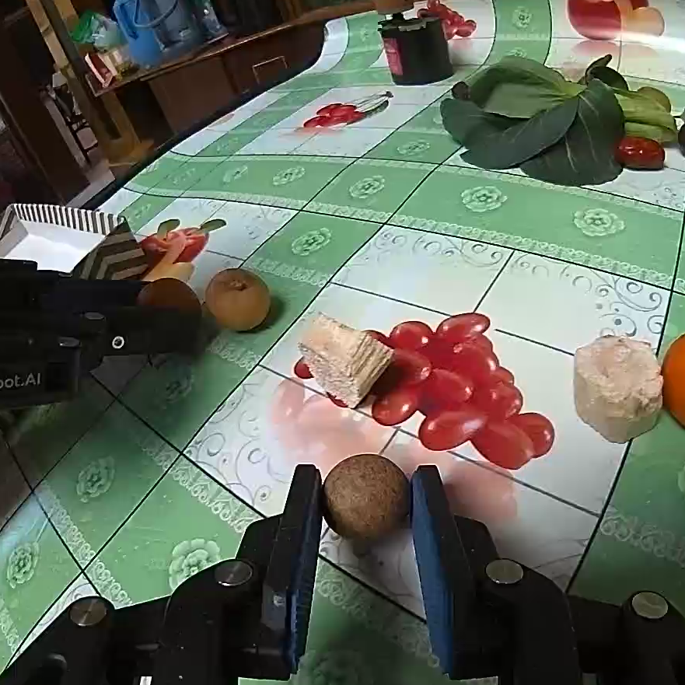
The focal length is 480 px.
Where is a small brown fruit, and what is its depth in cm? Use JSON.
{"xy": [363, 489], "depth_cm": 11.6}
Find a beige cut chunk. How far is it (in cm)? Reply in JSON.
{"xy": [346, 359], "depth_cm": 14.7}
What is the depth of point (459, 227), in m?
0.21
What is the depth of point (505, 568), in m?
0.08
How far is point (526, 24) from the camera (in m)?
0.35
